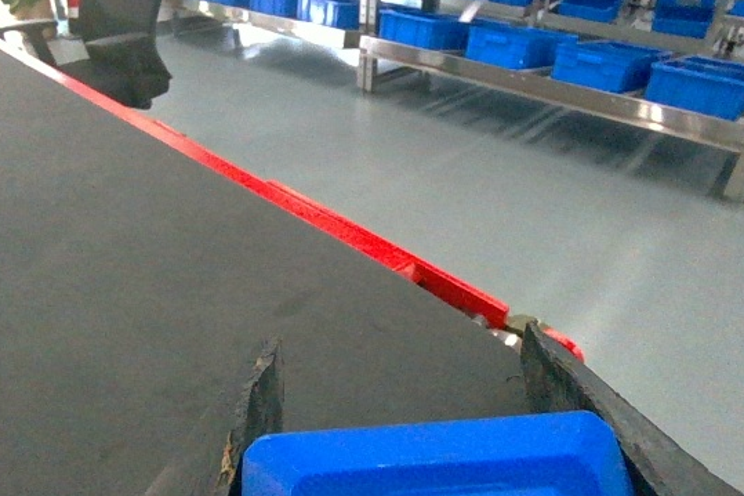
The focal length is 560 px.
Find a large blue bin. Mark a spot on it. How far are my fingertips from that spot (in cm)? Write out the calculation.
Where the fingertips would meet: pixel (398, 361), depth ≈ 10.0 cm
Large blue bin: pixel (536, 482), depth ≈ 6.2 cm
Ahead = object depth - fingertip depth = 6.2 - 10.0 = -3.8 cm
Right of the fingertips ≈ 1.2 cm
Down from the fingertips ≈ 0.5 cm
Distance = √(ahead² + right² + down²) = √((-3.8)² + 1.2² + 0.5²) = 4.0 cm
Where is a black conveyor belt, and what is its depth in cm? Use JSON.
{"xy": [94, 286], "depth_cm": 49.8}
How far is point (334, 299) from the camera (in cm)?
49.1
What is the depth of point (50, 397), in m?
0.389
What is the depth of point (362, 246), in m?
0.565
